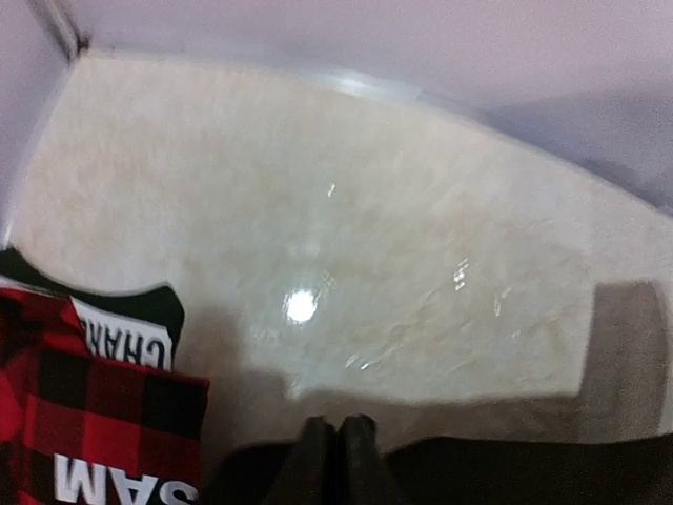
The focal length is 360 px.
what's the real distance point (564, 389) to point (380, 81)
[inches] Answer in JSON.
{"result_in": 15.0}
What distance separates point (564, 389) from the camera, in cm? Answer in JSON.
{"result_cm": 31.0}
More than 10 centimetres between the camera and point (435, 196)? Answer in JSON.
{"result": true}
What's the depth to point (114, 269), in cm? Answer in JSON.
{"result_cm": 25.4}
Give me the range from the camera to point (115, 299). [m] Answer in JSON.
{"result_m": 0.242}
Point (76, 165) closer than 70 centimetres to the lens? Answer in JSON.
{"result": true}
